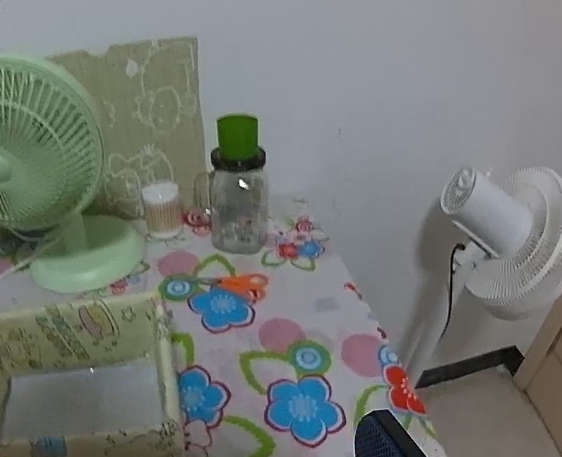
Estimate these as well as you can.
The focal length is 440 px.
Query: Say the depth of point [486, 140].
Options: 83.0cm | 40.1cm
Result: 83.0cm
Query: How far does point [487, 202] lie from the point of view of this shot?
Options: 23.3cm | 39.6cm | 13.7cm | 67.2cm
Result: 67.2cm
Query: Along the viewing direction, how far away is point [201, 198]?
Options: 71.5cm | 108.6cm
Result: 71.5cm
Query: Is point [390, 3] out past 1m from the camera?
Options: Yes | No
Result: No
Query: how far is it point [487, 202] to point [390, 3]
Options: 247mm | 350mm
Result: 350mm
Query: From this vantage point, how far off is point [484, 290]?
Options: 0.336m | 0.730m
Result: 0.730m
